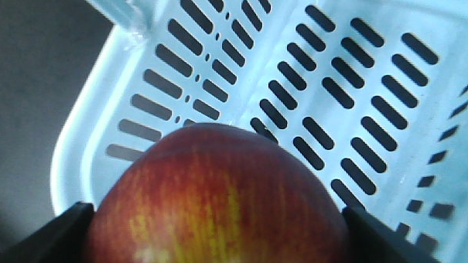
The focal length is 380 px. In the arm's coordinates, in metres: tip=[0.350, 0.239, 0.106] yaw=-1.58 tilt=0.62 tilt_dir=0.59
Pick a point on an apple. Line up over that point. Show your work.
Apple: pixel (217, 236)
Where the gripper would land: (222, 233)
Offset right in the picture ≈ 0.013 m
Offset up in the picture ≈ 0.004 m
Picture right, in the arm's axes = (cos(yaw), sin(yaw)) = (cos(-1.58), sin(-1.58)) = (-0.009, -1.000)
Picture up, in the arm's axes = (-sin(yaw), cos(yaw)) = (1.000, -0.009)
Move = offset right × picture right + offset up × picture up = 0.013 × (-0.009, -1.000) + 0.004 × (1.000, -0.009) = (0.004, -0.013) m
New position = tip + move = (0.350, 0.239) + (0.004, -0.013) = (0.354, 0.226) m
Distance to move = √(0.004² + (-0.013)²) = 0.014 m
Lined up already (within 0.02 m)? 0.014 < 0.02, so yes
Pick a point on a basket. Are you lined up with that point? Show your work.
Basket: pixel (341, 66)
Where the gripper would land: (222, 233)
Offset right in the picture ≈ 0.027 m
Offset up in the picture ≈ 0.108 m
Picture right, in the arm's axes = (cos(yaw), sin(yaw)) = (cos(-1.58), sin(-1.58)) = (-0.009, -1.000)
Picture up, in the arm's axes = (-sin(yaw), cos(yaw)) = (1.000, -0.009)
Move = offset right × picture right + offset up × picture up = 0.027 × (-0.009, -1.000) + 0.108 × (1.000, -0.009) = (0.108, -0.028) m
New position = tip + move = (0.350, 0.239) + (0.108, -0.028) = (0.458, 0.211) m
Distance to move = √(0.108² + (-0.028)²) = 0.112 m
Lined up (within 0.02 m)? 0.112 ≥ 0.02, so no
